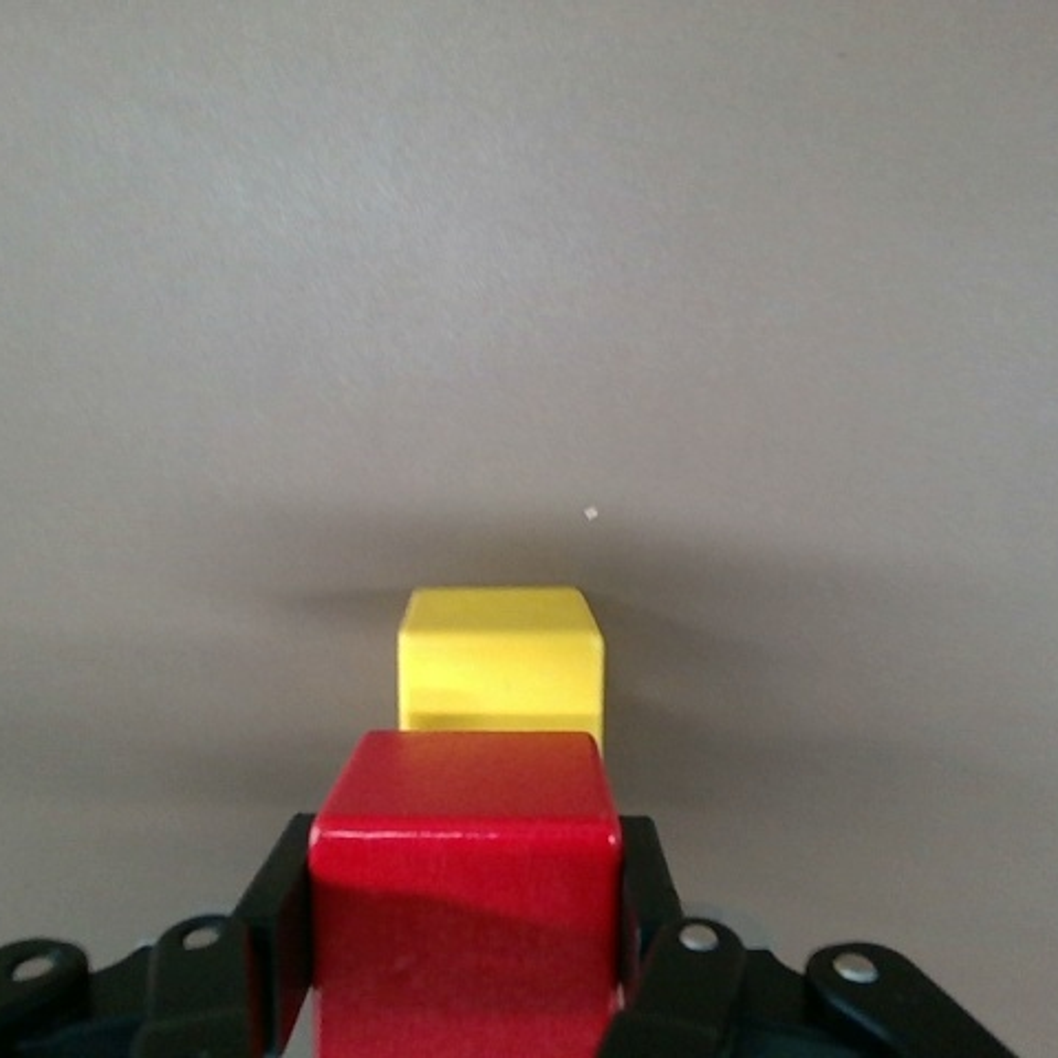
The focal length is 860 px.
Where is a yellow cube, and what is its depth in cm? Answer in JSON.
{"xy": [497, 657], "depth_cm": 19.6}
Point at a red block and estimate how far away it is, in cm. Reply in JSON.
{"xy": [463, 882], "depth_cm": 13.6}
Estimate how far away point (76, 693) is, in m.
0.253
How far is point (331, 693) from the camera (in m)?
0.258
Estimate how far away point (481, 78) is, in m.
0.228
